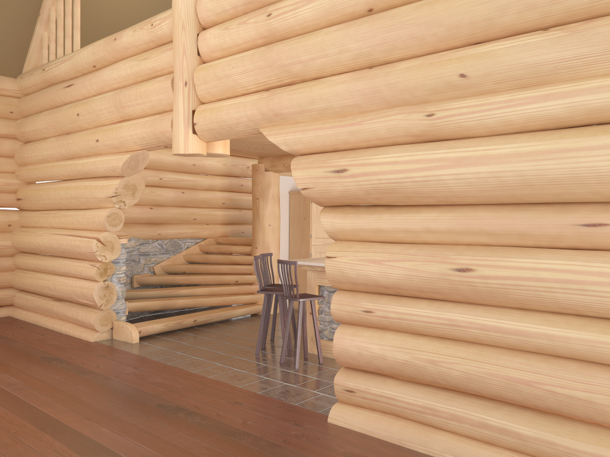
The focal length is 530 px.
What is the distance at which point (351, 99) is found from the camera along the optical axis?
4711 mm

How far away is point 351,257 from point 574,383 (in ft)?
6.45

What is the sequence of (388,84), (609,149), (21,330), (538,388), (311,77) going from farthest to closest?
(21,330) > (311,77) > (388,84) > (538,388) > (609,149)

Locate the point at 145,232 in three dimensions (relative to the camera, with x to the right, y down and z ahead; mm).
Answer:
(-2952, 71, 9751)

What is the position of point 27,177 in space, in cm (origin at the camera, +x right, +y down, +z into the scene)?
(-500, -93, 951)

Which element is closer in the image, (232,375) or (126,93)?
(232,375)

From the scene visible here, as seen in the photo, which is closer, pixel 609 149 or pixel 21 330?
pixel 609 149

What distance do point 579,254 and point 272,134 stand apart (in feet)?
10.1

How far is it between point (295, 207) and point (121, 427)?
263 inches

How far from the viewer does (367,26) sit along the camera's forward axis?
4569 millimetres

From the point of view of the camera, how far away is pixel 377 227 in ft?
15.1

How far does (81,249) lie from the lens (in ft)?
26.0

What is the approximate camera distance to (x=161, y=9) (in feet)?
34.5

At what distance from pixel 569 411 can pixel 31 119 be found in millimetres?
9271

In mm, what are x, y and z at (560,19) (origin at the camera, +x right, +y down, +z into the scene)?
(1769, -1447, 3661)

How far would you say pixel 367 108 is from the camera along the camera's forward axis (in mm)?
4657

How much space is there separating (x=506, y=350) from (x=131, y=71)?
590 cm

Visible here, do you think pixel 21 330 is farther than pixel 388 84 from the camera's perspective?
Yes

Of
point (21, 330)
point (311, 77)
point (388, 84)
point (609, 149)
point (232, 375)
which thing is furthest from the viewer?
point (21, 330)

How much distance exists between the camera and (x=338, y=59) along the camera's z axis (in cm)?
484

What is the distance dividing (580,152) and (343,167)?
6.29 ft

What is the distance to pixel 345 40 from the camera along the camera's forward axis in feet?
15.5

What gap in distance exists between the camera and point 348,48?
186 inches
